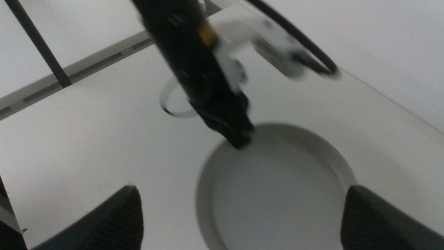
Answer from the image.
1. What's the spatial distance between the grey bowl at <283, 188> and the dark bar at <37, 42>?
A: 47.9 centimetres B: 27.8 centimetres
A
2. Is it the grey bowl at <283, 188> or the dark bar at <37, 42> that's closer to the camera?
A: the dark bar B: the grey bowl
B
3. Which lies at a shorter distance from the camera: the point at <108, 208> or the point at <260, 177>?
A: the point at <108, 208> B: the point at <260, 177>
A
4. which one is more distant the point at <130, 37> or the point at <360, 123>
A: the point at <130, 37> B: the point at <360, 123>
A
5. depth from camera for the point at <331, 117>
A: 56.7 centimetres B: 19.6 centimetres C: 33.3 centimetres D: 96.3 centimetres
A
6. Compute the depth of the point at <132, 241> in camera coordinates.
A: 10.7 centimetres B: 6.8 centimetres C: 17.0 centimetres
A
7. From the viewpoint of this shot, is the point at <167, 102> under 50 centimetres away?
A: No B: Yes
A
